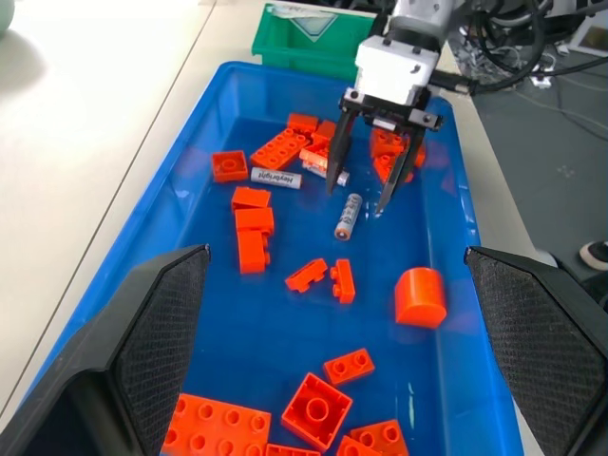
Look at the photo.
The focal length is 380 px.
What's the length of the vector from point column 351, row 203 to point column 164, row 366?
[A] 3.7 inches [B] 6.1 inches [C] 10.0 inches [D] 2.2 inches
[C] 10.0 inches
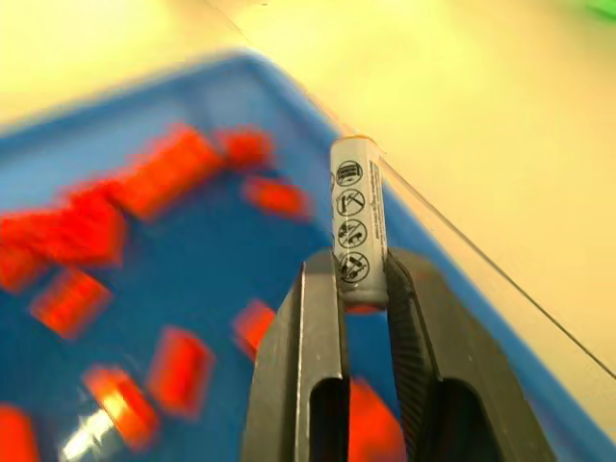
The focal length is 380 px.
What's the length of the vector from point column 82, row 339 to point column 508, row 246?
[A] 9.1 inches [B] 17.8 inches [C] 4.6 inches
[A] 9.1 inches
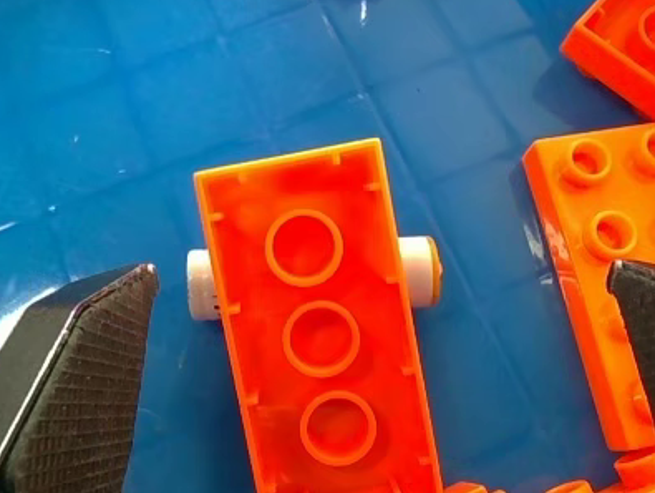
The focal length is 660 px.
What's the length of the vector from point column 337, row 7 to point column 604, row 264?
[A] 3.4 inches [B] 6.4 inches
[A] 3.4 inches
